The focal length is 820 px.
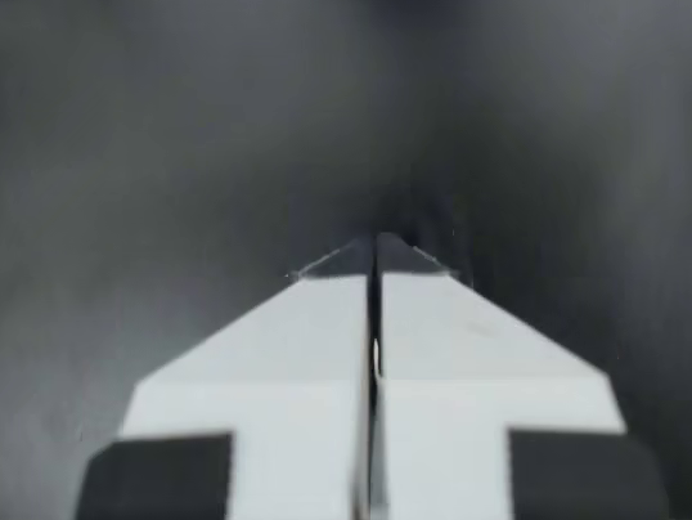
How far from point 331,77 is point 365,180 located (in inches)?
2.87

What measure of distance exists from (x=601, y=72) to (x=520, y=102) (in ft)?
0.145

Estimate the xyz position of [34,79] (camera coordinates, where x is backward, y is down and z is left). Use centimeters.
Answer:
(-51.3, -11.2, 19.3)

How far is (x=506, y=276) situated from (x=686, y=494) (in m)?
0.120

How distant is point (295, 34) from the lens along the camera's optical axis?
1.537 ft

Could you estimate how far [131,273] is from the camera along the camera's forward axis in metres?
0.415

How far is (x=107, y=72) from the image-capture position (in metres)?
0.489

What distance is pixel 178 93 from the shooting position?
1.532 ft

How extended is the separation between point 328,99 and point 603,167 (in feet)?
0.485

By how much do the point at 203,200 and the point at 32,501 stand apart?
16.4 centimetres

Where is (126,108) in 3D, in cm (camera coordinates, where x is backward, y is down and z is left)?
(-47.1, -8.6, 12.5)

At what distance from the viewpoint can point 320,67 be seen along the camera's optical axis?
17.81 inches

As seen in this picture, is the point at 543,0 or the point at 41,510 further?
the point at 543,0

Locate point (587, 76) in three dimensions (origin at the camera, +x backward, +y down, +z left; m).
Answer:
(-0.419, -0.094, -0.124)

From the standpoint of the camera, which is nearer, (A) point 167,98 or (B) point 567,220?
(B) point 567,220

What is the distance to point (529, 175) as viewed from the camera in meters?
0.397

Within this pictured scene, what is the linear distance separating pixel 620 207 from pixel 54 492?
28.7cm

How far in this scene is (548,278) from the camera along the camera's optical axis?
367 millimetres

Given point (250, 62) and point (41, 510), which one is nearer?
point (41, 510)

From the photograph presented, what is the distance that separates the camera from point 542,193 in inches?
15.36

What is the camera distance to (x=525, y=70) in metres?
0.428
